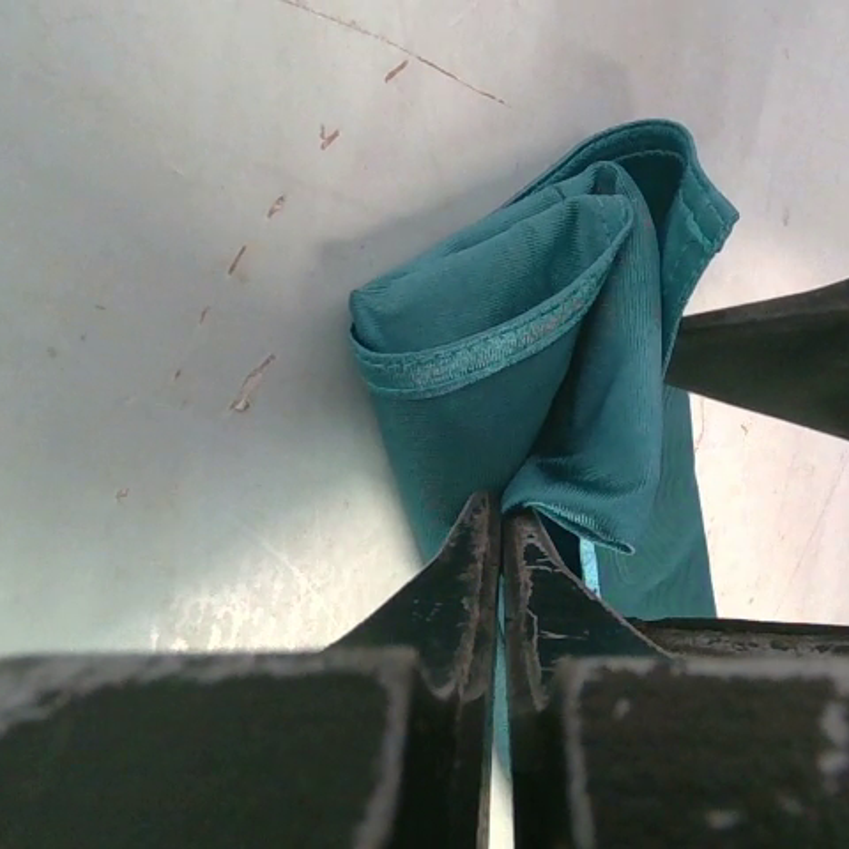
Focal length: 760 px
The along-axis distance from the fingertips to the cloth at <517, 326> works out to 19mm.
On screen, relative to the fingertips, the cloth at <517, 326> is higher.
